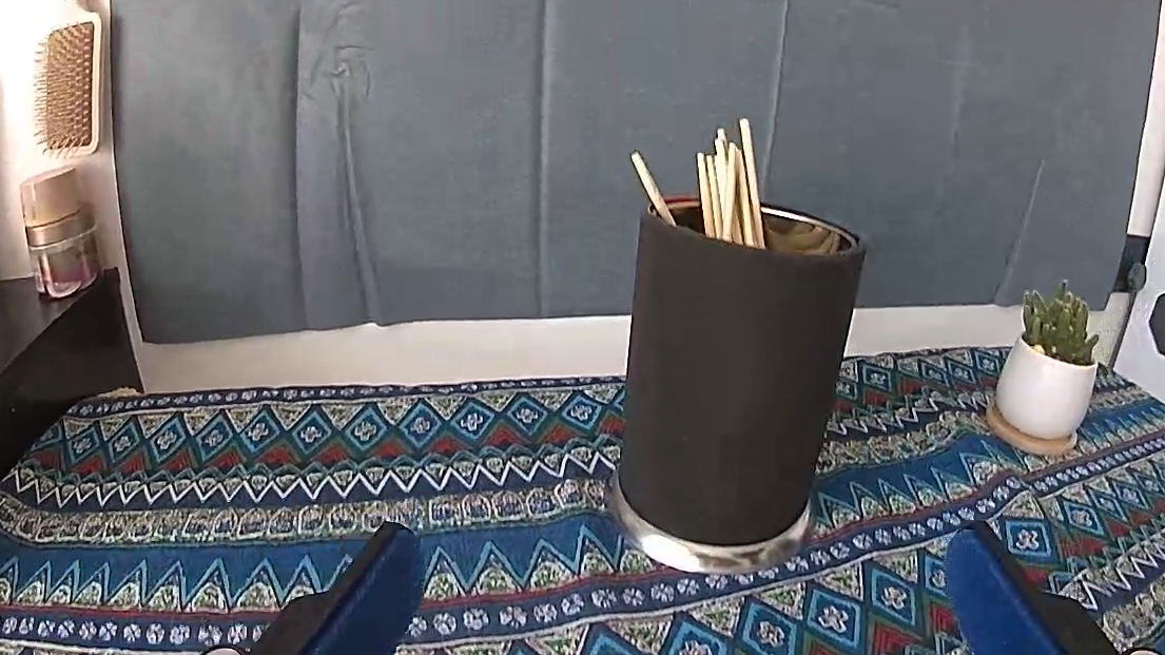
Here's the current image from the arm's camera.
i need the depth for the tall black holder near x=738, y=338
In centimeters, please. 27.0 centimeters
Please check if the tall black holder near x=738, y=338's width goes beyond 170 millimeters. no
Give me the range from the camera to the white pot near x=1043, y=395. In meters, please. 0.434 meters
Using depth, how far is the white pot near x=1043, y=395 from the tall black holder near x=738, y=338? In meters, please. 0.301 meters
